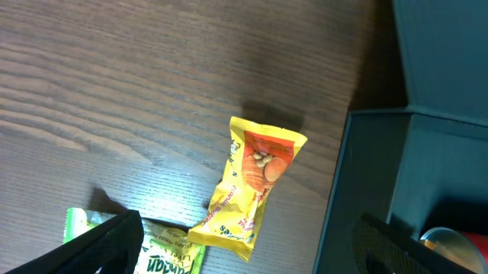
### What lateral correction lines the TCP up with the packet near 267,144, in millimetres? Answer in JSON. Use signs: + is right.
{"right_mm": 17}

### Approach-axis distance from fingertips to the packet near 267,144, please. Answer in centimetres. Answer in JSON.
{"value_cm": 10.0}

